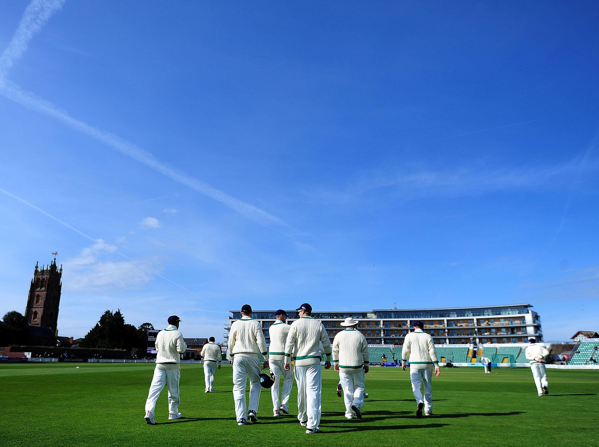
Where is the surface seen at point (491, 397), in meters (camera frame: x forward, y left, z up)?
(13.95, -6.75, -6.13)

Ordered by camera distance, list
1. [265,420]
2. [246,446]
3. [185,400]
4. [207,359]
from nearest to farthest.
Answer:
[246,446], [265,420], [185,400], [207,359]

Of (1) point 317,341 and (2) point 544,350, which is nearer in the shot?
(1) point 317,341

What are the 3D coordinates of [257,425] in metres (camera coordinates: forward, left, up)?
(7.96, 0.84, -4.06)

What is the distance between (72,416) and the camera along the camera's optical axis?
8.85 meters

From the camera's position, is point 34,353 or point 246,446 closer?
point 246,446

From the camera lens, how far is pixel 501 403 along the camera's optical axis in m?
12.0

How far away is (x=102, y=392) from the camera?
14805 mm

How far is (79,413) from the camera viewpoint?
9.22m

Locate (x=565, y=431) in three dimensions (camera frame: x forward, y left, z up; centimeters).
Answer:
(730, -490, -383)

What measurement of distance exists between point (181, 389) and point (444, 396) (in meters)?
10.7

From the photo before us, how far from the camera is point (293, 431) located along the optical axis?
23.8 feet

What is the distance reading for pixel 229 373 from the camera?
32844mm

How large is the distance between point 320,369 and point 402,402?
527 centimetres

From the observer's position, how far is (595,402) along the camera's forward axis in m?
12.4

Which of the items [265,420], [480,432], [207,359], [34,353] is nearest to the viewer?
[480,432]

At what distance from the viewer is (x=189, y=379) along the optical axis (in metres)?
24.5

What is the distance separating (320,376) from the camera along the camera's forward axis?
7902 millimetres

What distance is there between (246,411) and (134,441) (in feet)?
8.16

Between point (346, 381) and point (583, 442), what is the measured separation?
470 cm

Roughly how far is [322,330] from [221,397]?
7.25 meters

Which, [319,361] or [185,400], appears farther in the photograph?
[185,400]

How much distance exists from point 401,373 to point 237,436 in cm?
3381
